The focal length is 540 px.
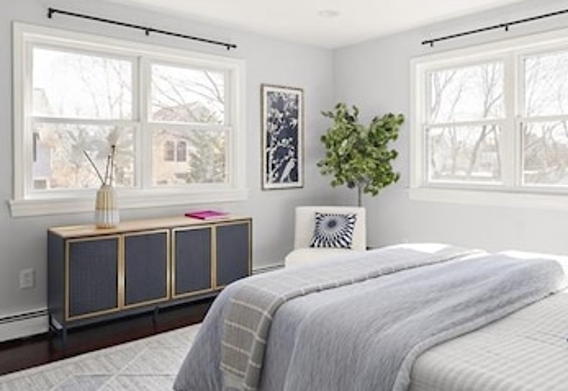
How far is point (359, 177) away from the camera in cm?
511

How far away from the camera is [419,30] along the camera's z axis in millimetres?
4906

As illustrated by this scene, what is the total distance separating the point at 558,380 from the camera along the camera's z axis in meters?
1.38

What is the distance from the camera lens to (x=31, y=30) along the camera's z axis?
3906mm

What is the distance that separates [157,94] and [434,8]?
2408 millimetres

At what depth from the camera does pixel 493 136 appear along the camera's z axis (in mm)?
4505

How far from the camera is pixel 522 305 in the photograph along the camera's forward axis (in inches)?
81.1

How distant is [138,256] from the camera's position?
399 centimetres

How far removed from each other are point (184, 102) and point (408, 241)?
2.43 metres

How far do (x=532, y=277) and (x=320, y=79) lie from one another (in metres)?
3.85

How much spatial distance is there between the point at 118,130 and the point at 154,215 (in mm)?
772

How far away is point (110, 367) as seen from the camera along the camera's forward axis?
327 cm

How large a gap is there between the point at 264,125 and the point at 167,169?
1.07 meters

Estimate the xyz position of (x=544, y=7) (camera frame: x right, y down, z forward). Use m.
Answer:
(1.97, -1.42, 3.98)

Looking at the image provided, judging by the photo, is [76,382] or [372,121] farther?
[372,121]

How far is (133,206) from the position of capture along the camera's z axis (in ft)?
14.5

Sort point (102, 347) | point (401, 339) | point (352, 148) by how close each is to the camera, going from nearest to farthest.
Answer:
point (401, 339)
point (102, 347)
point (352, 148)

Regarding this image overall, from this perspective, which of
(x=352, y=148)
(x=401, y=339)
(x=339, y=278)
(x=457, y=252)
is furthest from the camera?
(x=352, y=148)

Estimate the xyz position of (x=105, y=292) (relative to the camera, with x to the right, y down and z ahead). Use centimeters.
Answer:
(-124, 68, 381)

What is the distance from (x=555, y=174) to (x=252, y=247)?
2.73m

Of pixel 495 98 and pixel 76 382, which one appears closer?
pixel 76 382

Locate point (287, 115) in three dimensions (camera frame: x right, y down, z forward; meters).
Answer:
(0.04, -0.81, 5.43)
